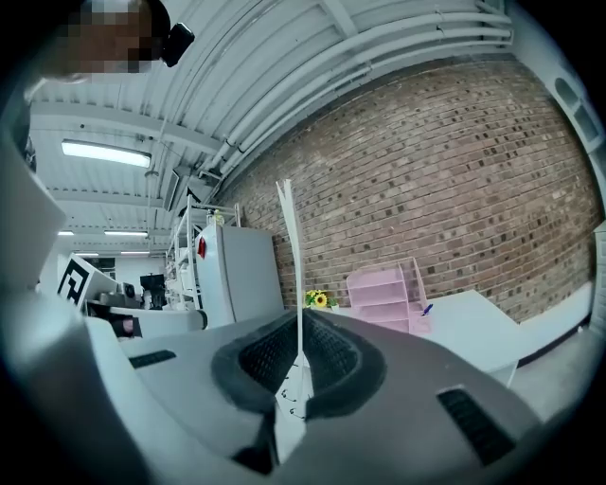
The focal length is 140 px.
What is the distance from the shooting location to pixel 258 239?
1.17 meters

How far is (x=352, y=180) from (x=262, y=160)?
45.10 inches

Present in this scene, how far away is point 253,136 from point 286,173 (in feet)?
1.83

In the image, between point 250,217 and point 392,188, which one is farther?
point 250,217

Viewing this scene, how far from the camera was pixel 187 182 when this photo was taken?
5.553ft

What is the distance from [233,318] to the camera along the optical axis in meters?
0.82

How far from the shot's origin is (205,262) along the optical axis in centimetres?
95.5

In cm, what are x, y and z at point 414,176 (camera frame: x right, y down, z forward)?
(69.0, -39.8, 71.1)

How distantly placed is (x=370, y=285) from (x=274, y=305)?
2.822 feet

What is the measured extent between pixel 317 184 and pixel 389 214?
598mm

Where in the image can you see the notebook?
(296, 250)

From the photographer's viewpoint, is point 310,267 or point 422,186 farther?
point 310,267

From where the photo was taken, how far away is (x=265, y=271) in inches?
45.26

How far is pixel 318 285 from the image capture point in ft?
3.60

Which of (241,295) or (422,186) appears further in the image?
(241,295)

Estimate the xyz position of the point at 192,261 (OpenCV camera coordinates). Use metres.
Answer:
(-1.001, 0.191, 1.108)

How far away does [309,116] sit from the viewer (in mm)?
1167

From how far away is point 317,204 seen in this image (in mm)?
1114
